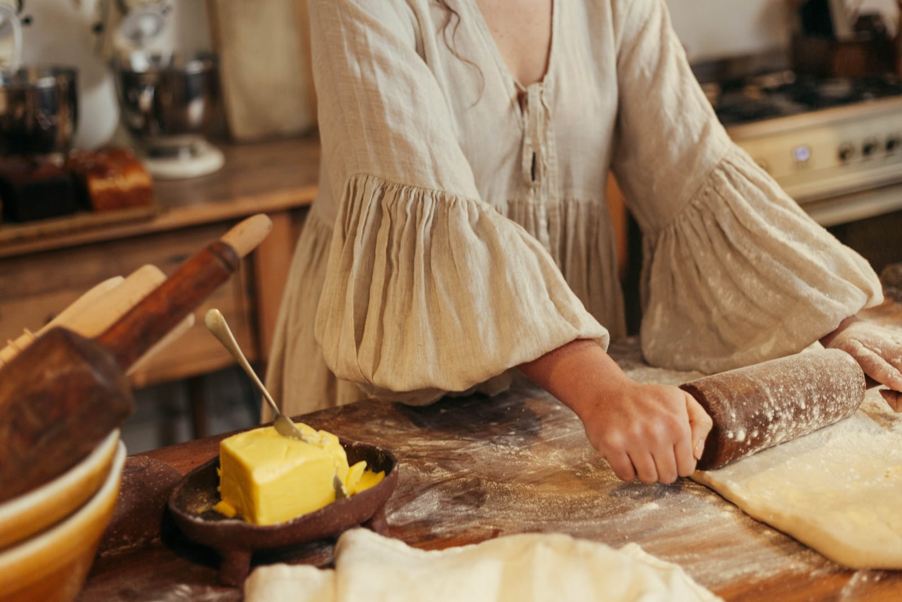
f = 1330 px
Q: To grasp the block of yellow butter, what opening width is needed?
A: 0.09 meters
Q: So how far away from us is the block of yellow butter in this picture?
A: 1.32 meters
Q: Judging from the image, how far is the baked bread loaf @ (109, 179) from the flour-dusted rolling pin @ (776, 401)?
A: 1.62 meters
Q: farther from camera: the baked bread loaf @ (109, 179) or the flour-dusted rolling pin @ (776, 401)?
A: the baked bread loaf
